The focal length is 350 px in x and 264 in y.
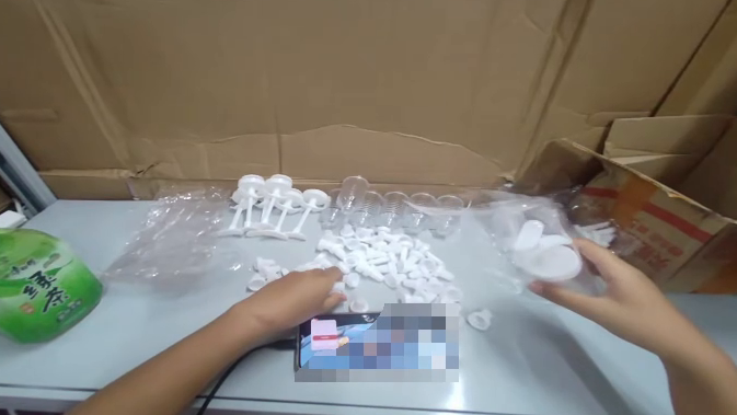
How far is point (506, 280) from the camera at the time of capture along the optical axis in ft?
1.579

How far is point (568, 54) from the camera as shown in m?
0.460

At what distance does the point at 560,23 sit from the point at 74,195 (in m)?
0.884

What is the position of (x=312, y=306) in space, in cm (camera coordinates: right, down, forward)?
(-6.2, 13.6, 37.3)

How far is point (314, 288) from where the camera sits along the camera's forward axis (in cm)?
37.7

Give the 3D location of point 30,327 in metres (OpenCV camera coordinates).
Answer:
(-0.355, 0.166, 0.339)

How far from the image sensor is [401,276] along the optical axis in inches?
18.74

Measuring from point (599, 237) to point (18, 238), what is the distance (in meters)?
0.732

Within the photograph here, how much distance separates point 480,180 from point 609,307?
355mm

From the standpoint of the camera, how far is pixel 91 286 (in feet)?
1.283

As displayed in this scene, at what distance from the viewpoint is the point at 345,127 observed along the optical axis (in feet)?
1.811

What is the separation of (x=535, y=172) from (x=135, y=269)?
63.8 centimetres

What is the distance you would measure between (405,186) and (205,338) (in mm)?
429

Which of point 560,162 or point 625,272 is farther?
point 560,162

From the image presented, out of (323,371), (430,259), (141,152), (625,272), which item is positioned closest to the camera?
(625,272)

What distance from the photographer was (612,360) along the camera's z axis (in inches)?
16.23

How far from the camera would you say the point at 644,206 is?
49.2 cm

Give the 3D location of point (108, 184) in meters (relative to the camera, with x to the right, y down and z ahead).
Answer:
(-0.495, -0.057, 0.599)

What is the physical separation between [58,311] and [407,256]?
1.386 feet

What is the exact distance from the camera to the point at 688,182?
1.912 feet

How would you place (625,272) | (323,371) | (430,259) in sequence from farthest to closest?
(430,259) → (323,371) → (625,272)
